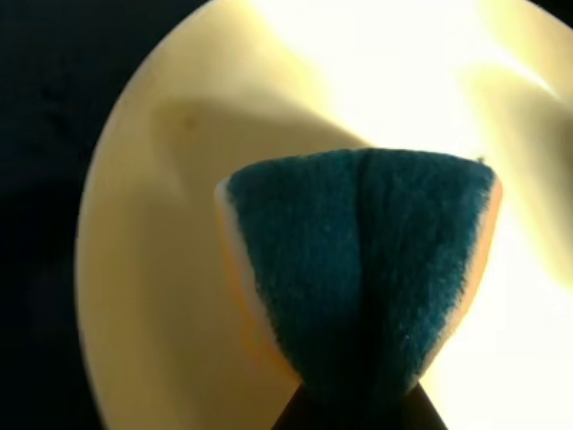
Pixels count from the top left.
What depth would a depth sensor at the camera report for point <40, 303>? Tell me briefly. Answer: Estimated at 11.8 cm.
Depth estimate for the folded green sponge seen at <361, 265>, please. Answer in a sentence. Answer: The depth is 7.7 cm.
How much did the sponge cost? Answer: I can't tell the sponge's price from the photo.
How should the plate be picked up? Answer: Grip it gently by the rim.
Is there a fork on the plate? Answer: No, no fork is visible.
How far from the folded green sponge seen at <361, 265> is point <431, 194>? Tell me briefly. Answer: Around 1.8 cm, point to point.
